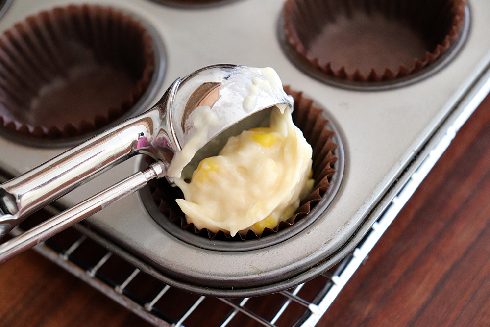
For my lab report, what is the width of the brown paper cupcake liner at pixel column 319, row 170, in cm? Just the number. 6.6
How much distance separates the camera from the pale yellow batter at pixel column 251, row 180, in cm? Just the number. 21.3
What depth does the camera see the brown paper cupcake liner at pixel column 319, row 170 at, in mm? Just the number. 234
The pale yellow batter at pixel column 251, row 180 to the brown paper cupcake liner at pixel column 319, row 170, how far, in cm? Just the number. 3.2
